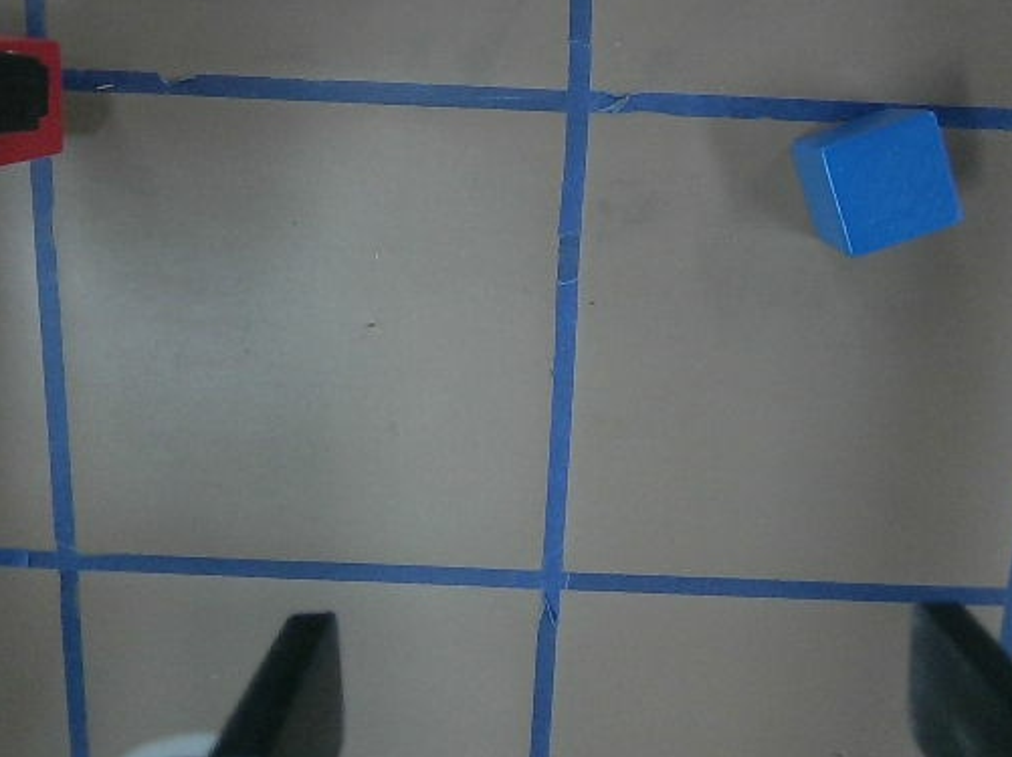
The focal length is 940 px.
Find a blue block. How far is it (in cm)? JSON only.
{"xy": [879, 182], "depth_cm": 38.5}
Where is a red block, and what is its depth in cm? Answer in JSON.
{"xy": [5, 150], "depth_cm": 36.1}
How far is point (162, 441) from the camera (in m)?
0.46
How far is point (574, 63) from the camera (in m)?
0.42
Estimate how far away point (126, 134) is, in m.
0.43
